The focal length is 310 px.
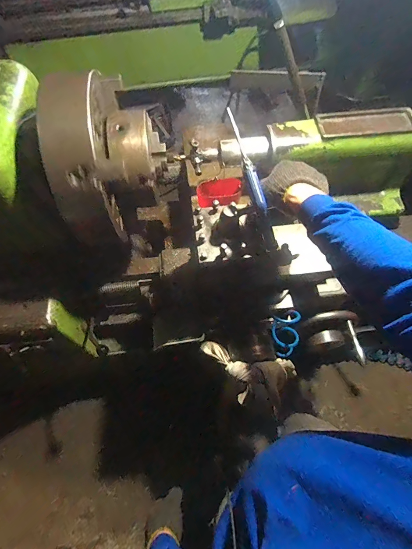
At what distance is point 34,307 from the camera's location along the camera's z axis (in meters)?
0.86

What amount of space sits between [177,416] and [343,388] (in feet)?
2.57

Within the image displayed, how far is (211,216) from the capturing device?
65.1 cm

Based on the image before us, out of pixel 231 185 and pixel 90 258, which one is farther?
pixel 90 258

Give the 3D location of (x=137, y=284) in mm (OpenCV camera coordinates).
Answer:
(-211, 32, 943)

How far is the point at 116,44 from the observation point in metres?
1.48

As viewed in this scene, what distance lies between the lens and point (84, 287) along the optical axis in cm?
106.5

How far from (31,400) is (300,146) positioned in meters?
1.53

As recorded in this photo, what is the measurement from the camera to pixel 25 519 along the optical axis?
1290 mm

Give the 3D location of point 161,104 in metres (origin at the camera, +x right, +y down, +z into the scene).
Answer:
(-0.270, -1.023, 1.843)

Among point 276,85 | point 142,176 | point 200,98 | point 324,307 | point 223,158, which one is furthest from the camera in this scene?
point 200,98

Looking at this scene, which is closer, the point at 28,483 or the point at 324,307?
the point at 324,307

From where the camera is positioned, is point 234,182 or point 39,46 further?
point 39,46

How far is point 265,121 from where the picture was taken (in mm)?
1937

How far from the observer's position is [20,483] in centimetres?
134.1

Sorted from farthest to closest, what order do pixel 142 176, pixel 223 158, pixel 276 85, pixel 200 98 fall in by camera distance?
pixel 200 98, pixel 276 85, pixel 223 158, pixel 142 176

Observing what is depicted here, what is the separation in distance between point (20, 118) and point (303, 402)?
4.912 feet

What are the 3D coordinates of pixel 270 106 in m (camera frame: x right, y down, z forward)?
(0.386, -1.010, 1.844)

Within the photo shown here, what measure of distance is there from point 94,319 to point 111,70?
49.88 inches

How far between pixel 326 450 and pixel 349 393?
1.20 m

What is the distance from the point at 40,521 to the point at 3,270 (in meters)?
1.15

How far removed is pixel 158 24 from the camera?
5.030 feet

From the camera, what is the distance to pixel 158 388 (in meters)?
1.29
